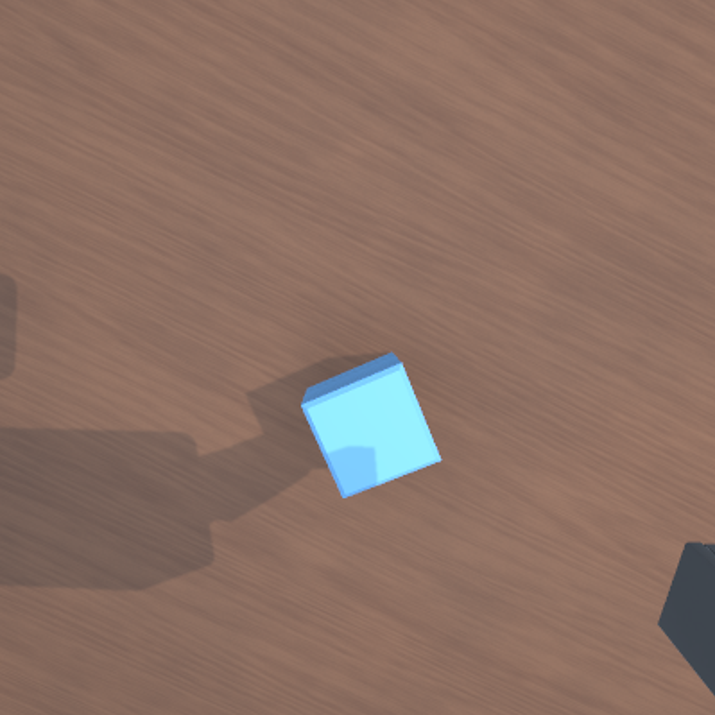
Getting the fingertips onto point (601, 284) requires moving 8.3 cm right, 2.8 cm up and 9.4 cm forward.
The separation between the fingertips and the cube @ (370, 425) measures 6.4 cm.
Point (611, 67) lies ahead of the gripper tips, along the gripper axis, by 10.4 cm.
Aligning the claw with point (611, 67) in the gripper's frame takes 7.9 cm right and 8.4 cm up.
